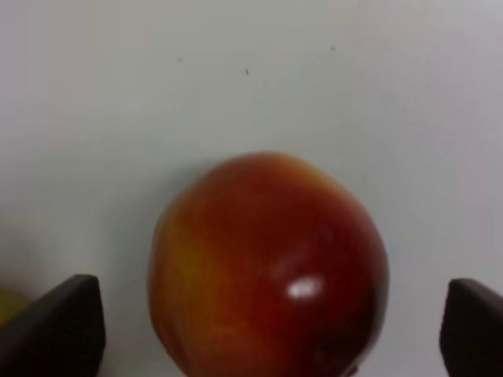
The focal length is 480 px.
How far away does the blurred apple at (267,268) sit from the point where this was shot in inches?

4.3

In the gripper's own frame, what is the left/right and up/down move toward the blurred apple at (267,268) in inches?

0.0 left and 0.7 up

